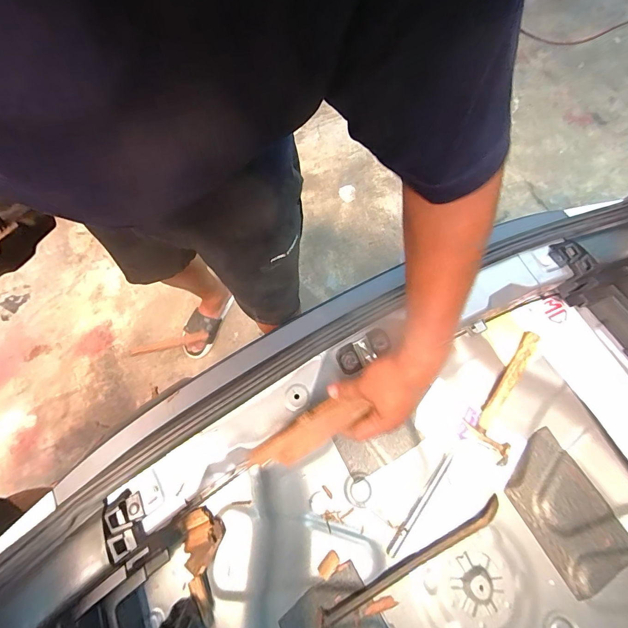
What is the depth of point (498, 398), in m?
0.672
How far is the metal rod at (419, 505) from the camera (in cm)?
66.5
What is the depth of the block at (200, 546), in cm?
56.8
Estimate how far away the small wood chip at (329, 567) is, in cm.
61.4
